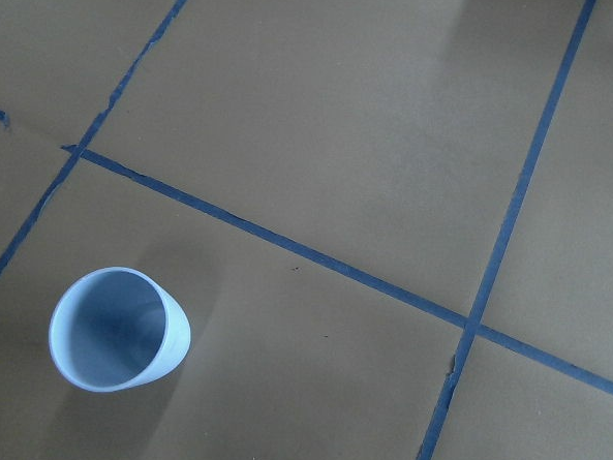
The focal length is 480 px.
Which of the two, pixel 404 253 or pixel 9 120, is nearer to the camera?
pixel 404 253

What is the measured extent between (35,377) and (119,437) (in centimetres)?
8.9

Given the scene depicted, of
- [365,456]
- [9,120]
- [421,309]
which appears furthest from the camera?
[9,120]

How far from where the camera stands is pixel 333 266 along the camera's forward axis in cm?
42.3

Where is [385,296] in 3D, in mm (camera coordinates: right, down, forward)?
(68, 57, 415)

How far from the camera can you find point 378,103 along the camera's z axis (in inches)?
18.55

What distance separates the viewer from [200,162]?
45.7 cm

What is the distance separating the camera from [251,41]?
0.497m

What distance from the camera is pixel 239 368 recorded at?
400 mm

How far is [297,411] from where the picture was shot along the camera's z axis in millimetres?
389

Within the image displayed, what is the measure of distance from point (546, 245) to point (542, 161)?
0.271 ft

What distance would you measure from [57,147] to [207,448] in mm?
312

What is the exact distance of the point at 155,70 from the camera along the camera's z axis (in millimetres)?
489

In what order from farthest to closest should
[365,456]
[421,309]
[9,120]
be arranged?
[9,120]
[421,309]
[365,456]

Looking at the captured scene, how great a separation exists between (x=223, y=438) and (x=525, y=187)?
1.129 feet

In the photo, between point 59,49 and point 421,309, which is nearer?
point 421,309

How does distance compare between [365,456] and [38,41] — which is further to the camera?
[38,41]

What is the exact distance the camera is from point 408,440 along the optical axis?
14.97 inches

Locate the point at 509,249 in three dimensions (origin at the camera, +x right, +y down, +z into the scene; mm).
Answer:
(181, 18, 425)

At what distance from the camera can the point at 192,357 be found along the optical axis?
0.404 m

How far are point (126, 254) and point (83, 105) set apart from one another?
166 millimetres

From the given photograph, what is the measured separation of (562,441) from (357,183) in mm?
272

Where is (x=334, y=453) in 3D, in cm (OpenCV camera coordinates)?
(2.2, 17.6, 37.9)
